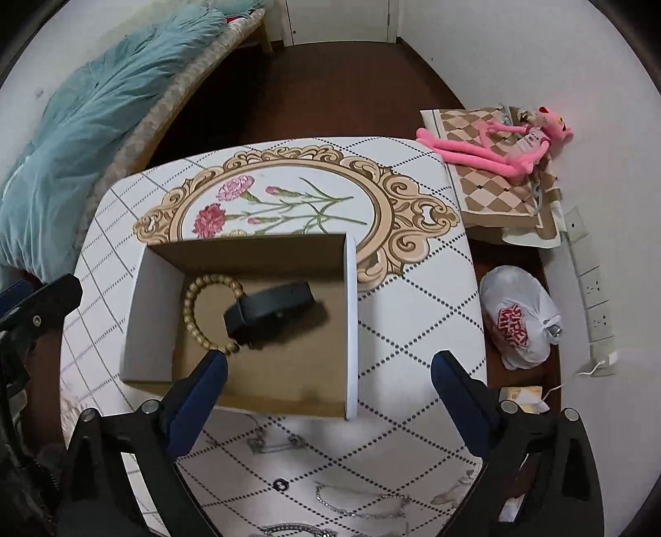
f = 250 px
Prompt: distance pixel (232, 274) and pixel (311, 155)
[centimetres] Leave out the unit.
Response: 17.4

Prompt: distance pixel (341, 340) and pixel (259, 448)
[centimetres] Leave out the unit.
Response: 12.4

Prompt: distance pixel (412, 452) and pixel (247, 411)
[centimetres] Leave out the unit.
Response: 14.5

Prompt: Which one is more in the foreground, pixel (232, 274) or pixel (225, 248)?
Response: pixel (225, 248)

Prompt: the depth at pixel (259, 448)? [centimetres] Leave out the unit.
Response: 18.2

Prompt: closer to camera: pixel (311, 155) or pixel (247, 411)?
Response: pixel (247, 411)

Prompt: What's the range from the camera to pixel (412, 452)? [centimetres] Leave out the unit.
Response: 17.5

